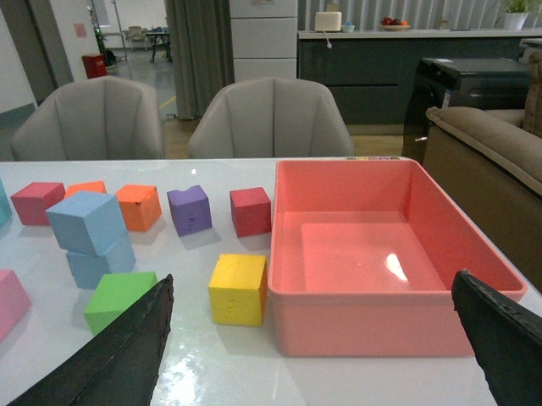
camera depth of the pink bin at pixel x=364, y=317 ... 0.328 meters
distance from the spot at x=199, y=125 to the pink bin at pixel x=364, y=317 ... 0.810 meters
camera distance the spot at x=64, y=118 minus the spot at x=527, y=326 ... 1.004 meters
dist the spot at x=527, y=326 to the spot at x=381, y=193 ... 0.560 meters
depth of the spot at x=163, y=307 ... 0.092 meters
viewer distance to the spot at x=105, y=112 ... 1.077 meters
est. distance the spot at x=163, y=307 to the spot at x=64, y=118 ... 1.214 meters
